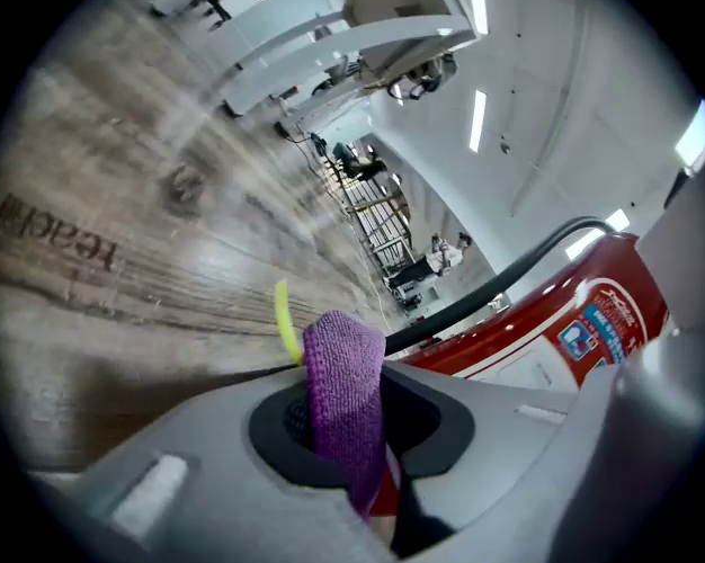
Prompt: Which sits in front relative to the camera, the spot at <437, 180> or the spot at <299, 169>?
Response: the spot at <299, 169>

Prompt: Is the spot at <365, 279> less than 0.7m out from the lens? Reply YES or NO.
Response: NO

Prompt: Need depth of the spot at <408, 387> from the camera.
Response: 0.074m

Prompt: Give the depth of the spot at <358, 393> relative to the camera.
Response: 0.079m

